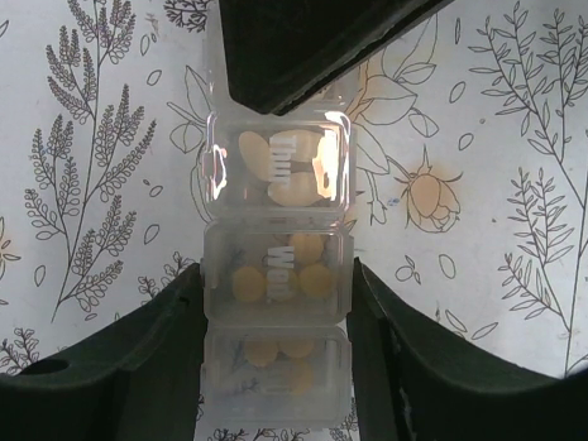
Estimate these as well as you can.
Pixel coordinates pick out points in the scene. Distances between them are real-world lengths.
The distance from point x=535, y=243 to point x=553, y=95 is 1.8 inches.
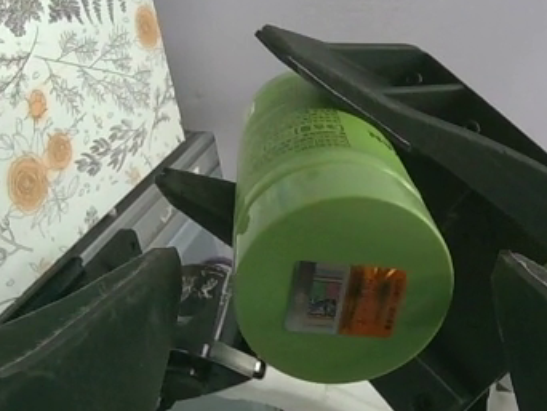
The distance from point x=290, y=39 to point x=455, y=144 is 2.2 inches.
